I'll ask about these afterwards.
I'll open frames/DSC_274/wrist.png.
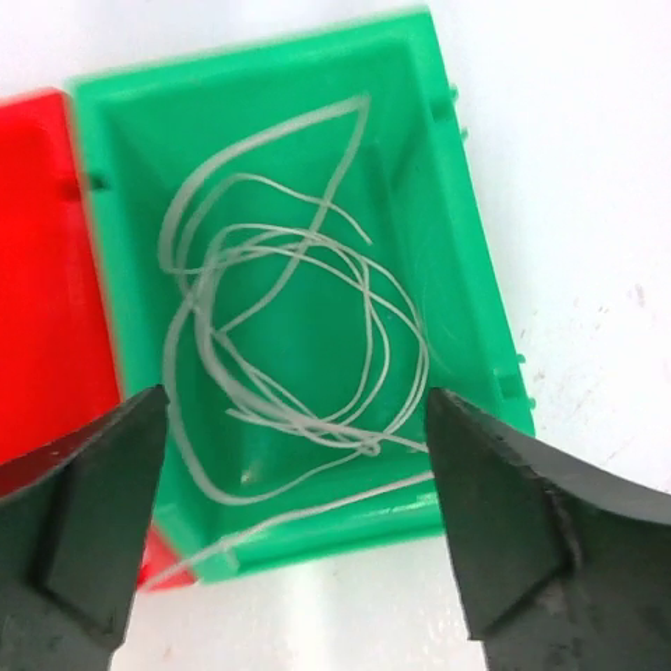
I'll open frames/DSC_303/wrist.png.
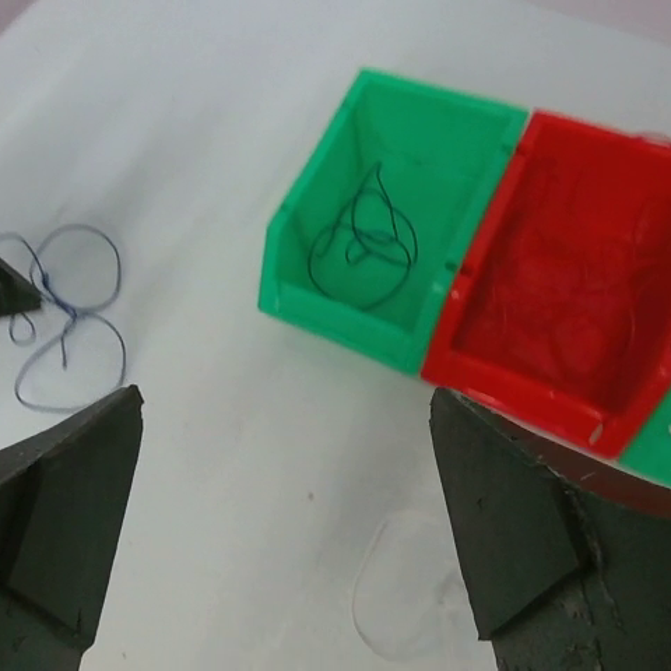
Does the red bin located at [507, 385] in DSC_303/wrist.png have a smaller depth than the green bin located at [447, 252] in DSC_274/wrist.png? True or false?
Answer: False
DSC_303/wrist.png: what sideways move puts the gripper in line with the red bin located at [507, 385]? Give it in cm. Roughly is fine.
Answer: Right: 13 centimeters
